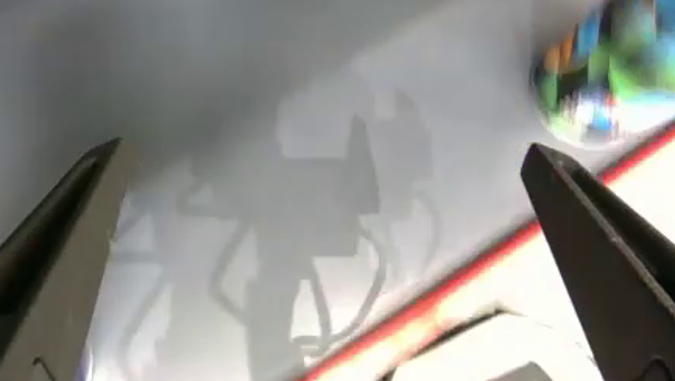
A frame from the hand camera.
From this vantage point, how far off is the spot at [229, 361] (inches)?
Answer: The spot at [229, 361] has a depth from the camera of 11.2 in.
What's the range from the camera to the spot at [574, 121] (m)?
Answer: Seen from the camera, the spot at [574, 121] lies at a depth of 0.309 m.
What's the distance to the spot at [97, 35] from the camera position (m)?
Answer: From the lens, the spot at [97, 35] is about 0.322 m away.
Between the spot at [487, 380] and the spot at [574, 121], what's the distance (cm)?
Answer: The Euclidean distance from the spot at [487, 380] to the spot at [574, 121] measures 15.7 cm.
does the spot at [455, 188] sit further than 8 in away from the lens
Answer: Yes
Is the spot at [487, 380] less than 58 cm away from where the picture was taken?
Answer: Yes
